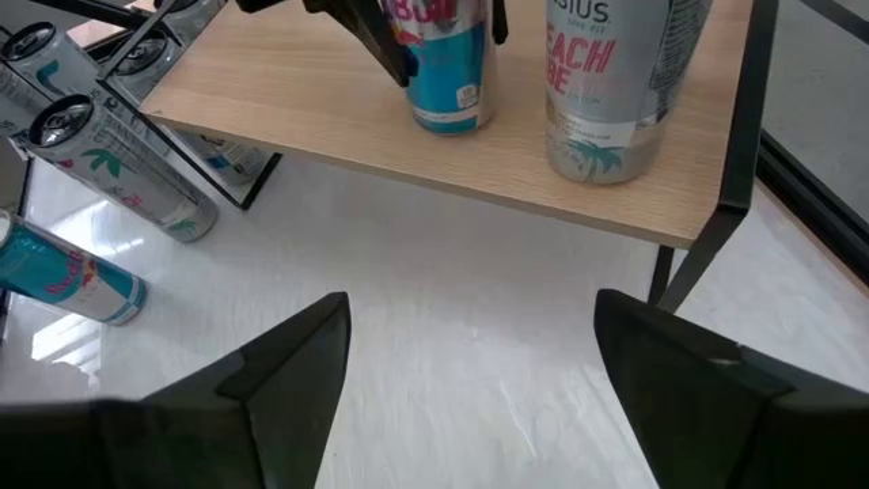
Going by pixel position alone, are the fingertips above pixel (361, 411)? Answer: yes
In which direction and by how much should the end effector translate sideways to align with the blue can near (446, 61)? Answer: 0.4 centimeters to the left
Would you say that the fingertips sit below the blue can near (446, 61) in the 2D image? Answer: yes
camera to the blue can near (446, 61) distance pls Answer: 22.0 centimeters
